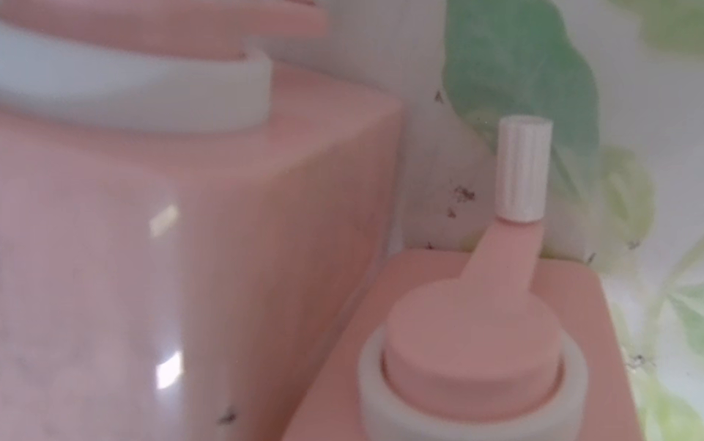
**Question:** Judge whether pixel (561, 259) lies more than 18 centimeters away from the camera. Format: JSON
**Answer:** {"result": false}

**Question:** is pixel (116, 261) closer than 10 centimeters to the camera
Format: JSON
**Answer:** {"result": true}

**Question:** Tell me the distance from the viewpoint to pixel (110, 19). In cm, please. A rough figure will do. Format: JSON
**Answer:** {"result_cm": 7}

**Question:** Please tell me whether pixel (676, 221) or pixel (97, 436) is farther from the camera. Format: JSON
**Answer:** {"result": "pixel (676, 221)"}

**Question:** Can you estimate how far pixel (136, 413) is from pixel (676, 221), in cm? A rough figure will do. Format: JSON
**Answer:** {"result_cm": 12}

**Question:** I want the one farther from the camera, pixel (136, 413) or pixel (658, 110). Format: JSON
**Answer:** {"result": "pixel (658, 110)"}

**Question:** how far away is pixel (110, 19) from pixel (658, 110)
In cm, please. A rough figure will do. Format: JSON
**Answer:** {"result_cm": 10}

